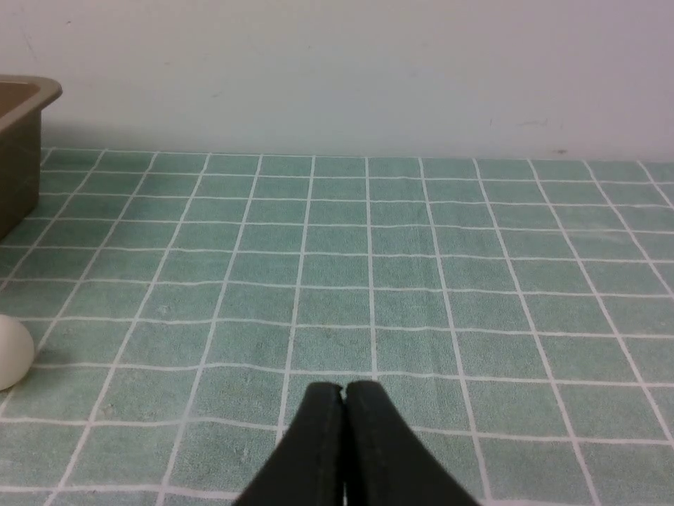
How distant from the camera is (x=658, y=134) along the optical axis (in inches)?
22.59

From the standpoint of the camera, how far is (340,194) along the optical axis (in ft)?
1.704

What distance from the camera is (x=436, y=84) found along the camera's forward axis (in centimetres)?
55.1

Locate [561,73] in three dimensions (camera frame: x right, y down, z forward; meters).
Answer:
(0.188, -0.150, 0.544)

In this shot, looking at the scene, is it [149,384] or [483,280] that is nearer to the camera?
[149,384]

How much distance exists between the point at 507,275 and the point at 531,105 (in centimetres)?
20.2

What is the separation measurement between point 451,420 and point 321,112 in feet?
1.089

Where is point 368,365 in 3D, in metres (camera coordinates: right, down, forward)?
(0.017, 0.062, 0.352)

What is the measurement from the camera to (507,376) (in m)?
0.349

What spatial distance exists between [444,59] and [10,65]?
14.85 inches

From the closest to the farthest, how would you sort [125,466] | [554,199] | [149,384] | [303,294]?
[125,466] < [149,384] < [303,294] < [554,199]

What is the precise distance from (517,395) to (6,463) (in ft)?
0.837

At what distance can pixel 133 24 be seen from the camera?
20.99 inches

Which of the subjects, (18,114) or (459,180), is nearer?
(18,114)

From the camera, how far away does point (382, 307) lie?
0.395 meters

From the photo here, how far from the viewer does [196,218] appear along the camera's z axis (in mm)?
491

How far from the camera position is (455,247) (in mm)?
455

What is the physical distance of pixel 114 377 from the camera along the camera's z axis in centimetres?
34.4

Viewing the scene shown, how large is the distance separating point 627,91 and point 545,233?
6.80 inches

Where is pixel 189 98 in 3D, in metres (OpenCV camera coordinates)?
(-0.132, -0.137, 0.568)

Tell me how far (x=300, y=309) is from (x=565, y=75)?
0.320 meters

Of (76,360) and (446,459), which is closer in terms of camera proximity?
(446,459)

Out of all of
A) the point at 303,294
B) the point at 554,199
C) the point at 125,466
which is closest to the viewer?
the point at 125,466
